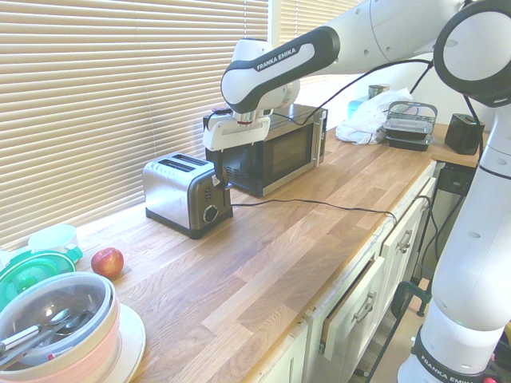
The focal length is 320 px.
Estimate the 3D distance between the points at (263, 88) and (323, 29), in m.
0.140
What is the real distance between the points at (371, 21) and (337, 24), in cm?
5.1
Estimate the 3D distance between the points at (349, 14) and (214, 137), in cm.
38.1
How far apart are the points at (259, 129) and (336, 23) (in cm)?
38.4
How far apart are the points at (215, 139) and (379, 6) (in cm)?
42.6
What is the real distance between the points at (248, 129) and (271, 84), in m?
0.261
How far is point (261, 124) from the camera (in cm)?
85.4
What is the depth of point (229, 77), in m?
0.615
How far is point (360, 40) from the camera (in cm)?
48.9
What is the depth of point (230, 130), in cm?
78.4
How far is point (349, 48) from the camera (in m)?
0.499
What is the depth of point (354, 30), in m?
0.490
